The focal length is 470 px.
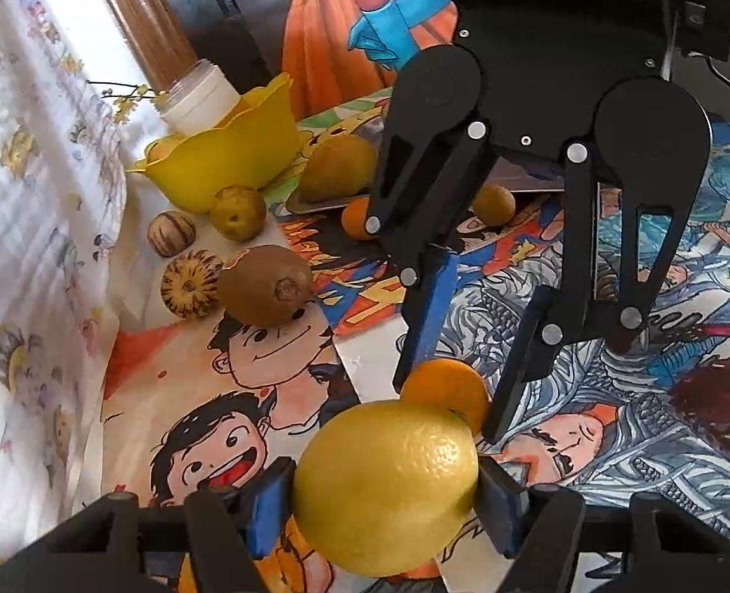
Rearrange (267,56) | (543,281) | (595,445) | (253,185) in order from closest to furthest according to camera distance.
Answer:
1. (595,445)
2. (543,281)
3. (253,185)
4. (267,56)

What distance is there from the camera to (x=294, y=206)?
1.352ft

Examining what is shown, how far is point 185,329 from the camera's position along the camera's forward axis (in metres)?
0.33

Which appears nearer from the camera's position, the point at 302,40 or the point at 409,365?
the point at 409,365

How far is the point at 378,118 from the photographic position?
51.2cm

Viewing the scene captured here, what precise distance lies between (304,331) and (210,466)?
0.321 feet

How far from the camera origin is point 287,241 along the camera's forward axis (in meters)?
0.39

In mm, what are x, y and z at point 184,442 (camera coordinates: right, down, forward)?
(-102, 79, 239)

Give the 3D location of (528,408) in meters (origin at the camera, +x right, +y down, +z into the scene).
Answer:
(0.065, 0.044, 0.177)

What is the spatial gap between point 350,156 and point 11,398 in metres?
0.32

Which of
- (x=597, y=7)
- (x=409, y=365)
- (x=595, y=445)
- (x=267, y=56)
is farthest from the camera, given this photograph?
(x=267, y=56)

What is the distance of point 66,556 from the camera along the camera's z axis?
5.9cm

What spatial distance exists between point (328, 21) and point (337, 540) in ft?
3.00

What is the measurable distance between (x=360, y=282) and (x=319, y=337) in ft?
0.16

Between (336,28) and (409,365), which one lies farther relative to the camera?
(336,28)

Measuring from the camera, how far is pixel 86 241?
30.5 cm

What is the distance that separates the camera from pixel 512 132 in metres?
0.16

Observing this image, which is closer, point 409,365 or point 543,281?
point 409,365

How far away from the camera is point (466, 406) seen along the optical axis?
0.17m

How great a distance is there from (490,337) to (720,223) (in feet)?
0.54

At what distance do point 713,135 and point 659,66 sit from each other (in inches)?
9.44

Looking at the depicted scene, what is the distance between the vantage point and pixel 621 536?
86 mm

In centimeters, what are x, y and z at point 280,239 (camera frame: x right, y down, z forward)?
(-7.1, -4.9, 39.3)
